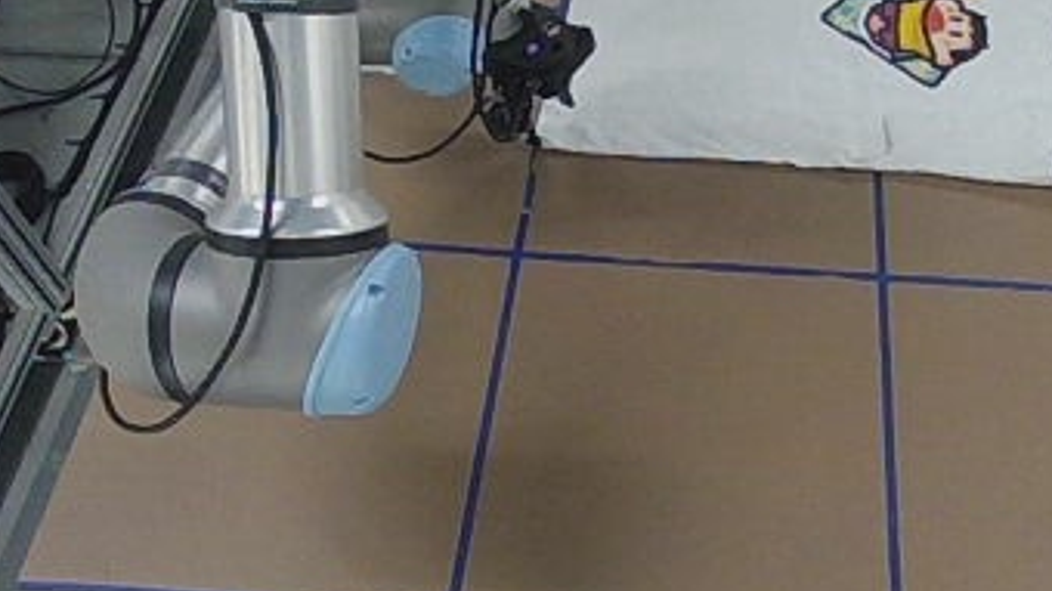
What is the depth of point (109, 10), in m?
2.56
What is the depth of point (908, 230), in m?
1.27
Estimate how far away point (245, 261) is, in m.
0.71
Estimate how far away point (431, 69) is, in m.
1.03
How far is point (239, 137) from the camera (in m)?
0.71
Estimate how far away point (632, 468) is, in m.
1.11
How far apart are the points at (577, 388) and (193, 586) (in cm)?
39.7
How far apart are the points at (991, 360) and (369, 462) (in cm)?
63.5
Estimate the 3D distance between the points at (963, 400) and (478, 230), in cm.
55.3
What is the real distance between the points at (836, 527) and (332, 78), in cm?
62.2
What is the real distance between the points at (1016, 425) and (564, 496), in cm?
45.1
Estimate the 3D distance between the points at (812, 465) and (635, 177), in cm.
40.6
